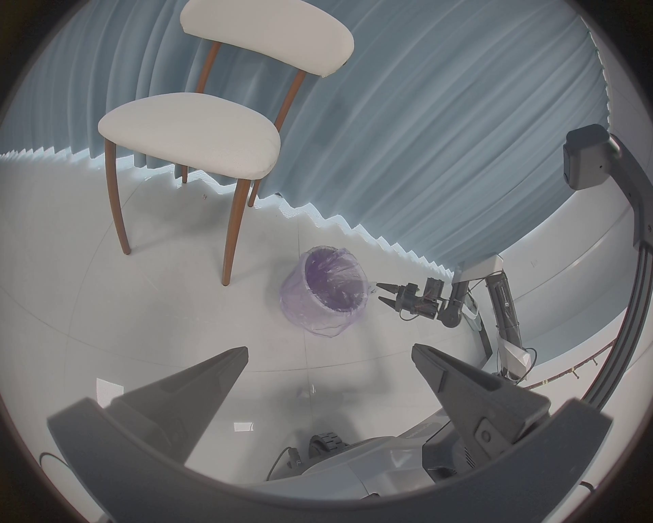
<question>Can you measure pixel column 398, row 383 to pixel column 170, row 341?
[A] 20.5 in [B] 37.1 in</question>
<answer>B</answer>
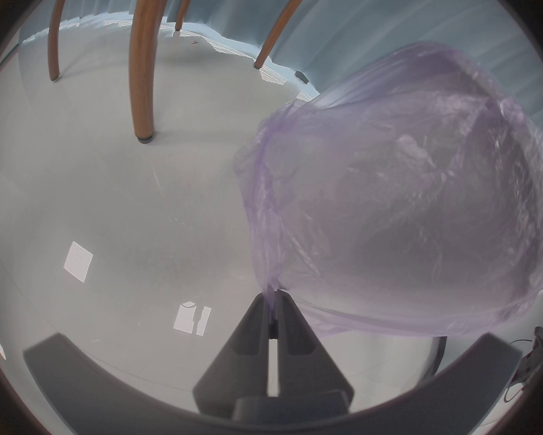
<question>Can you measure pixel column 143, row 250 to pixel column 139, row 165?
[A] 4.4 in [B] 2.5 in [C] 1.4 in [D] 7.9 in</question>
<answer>A</answer>
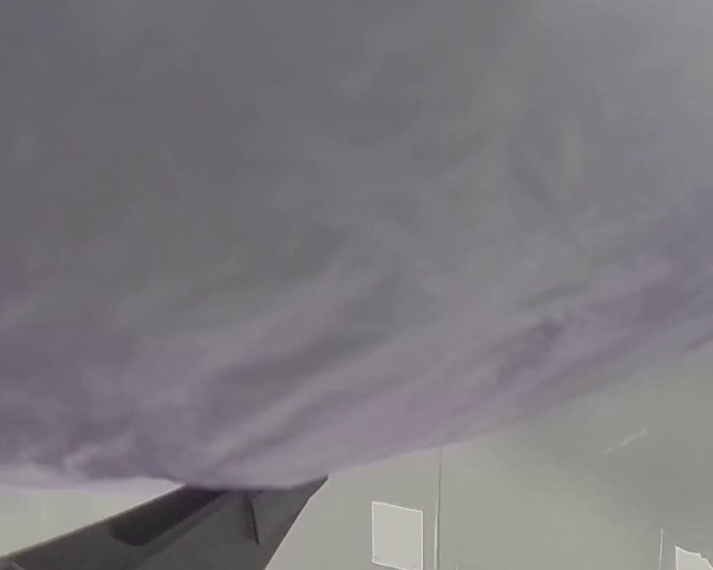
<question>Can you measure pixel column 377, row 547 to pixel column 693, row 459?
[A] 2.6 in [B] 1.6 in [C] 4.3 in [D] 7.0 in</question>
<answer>D</answer>
